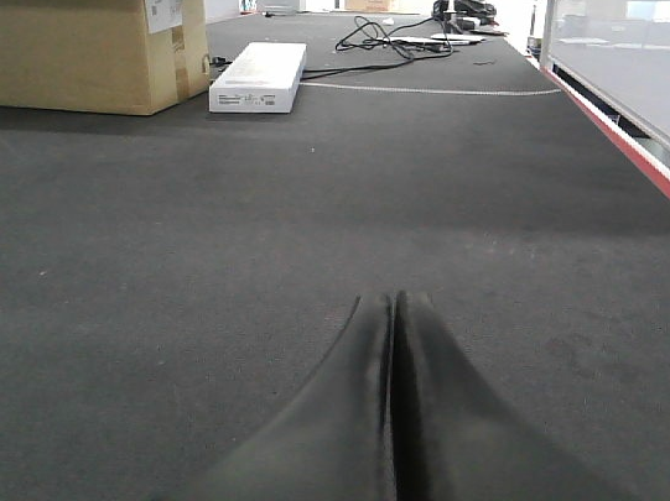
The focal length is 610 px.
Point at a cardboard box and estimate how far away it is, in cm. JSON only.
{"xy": [100, 36], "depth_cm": 97.1}
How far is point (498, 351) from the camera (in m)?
0.429
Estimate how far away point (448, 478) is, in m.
0.061
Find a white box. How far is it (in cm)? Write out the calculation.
Pixel: (260, 83)
Endpoints: (219, 77), (300, 77)
Apparent size = 300 - 219 = 81 px
Real size ≈ 14.5 cm
Distance from the camera = focal length × real size / apparent size = 610 × 14.5 / 81 = 109.2 cm
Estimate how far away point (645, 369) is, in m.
0.416
